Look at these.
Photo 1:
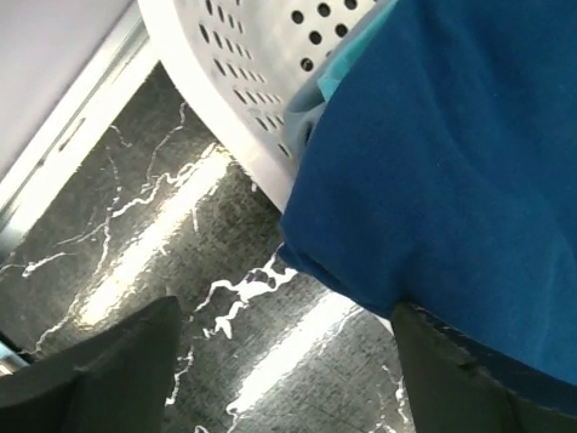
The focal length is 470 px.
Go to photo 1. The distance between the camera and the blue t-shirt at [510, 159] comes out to 6.0 inches.
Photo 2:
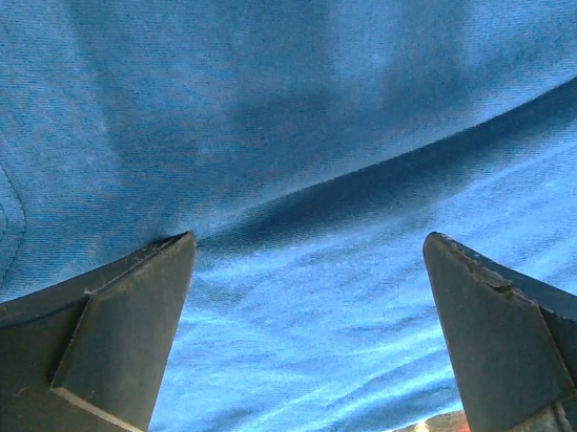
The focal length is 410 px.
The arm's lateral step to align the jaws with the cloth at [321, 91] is 0.2 inches to the right.
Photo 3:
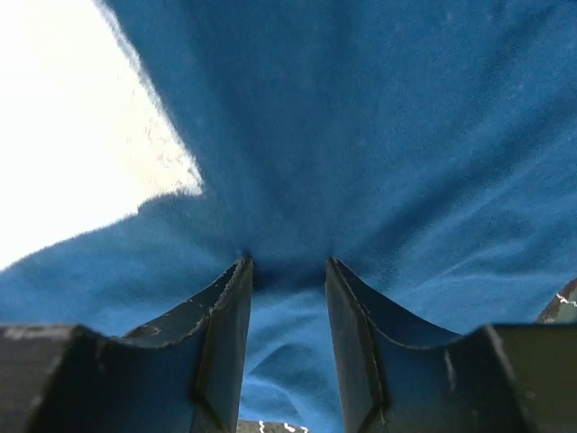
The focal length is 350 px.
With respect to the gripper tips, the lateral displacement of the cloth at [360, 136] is 1.0 inches to the right.
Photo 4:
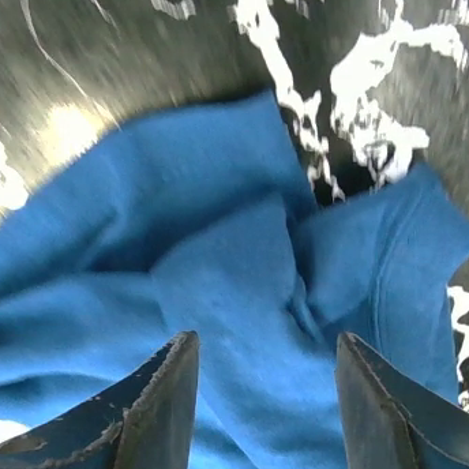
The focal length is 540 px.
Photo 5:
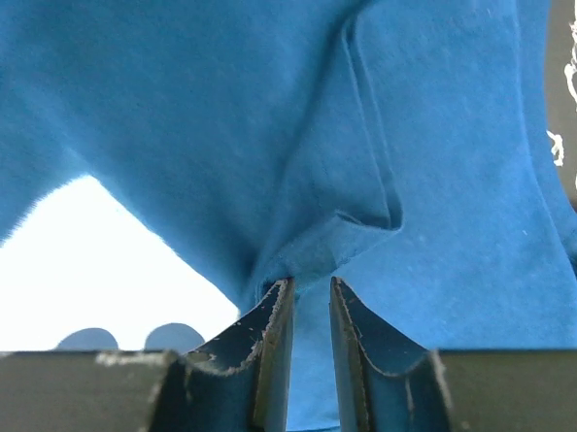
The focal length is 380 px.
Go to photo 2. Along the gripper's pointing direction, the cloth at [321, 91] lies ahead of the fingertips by 0.7 inches.
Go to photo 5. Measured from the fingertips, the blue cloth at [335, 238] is 0.8 inches away.
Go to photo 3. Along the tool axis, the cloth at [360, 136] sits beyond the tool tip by 0.9 inches.
